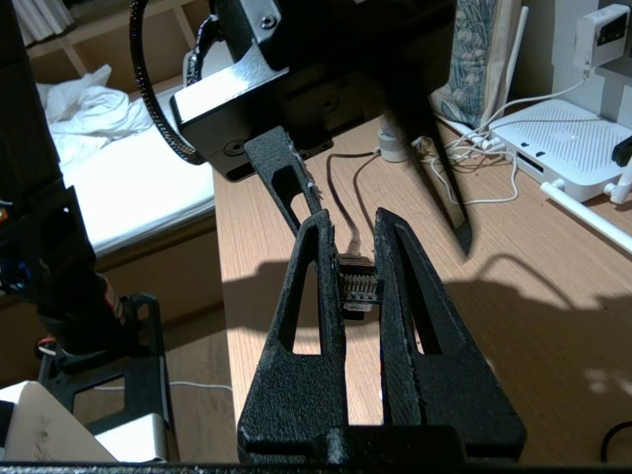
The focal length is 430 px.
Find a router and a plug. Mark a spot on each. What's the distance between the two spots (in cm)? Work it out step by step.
Router: at (560, 139), depth ≈ 56.1 cm
Plug: at (601, 27), depth ≈ 48.0 cm
Gap in the image plane ≈ 10.9 cm
Depth gap = 56.1 - 48.0 = 8.1 cm
Straight-line distance = √(gap in the image plane² + depth gap²) = √(10.9² + 8.1²) = 13.6 cm
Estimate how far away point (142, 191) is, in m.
1.680
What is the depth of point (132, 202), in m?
1.639
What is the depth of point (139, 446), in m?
0.417
